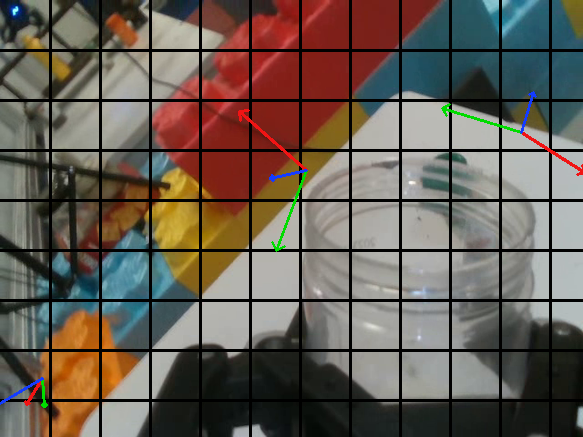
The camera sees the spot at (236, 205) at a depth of 93.0 cm.
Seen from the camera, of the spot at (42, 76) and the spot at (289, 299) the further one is the spot at (42, 76).
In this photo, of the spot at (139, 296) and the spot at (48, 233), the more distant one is the spot at (48, 233).
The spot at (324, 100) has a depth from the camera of 93.2 cm.
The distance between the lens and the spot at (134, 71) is 163.8 cm.
